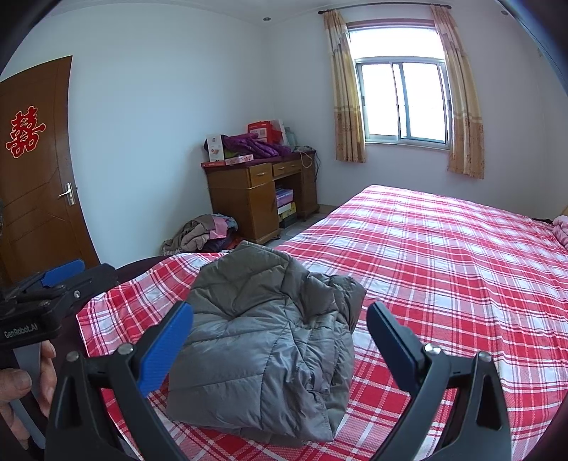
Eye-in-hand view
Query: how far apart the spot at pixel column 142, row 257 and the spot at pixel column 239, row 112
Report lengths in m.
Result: 1.781 m.
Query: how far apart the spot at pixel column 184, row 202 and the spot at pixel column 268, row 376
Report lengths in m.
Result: 1.898 m.
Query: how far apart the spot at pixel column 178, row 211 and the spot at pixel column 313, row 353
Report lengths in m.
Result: 1.864 m.
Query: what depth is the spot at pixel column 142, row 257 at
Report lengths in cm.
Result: 159.3 cm.
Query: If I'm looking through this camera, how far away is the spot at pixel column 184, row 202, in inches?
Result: 71.9 in.
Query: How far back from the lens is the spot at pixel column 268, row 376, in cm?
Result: 19.5 cm.
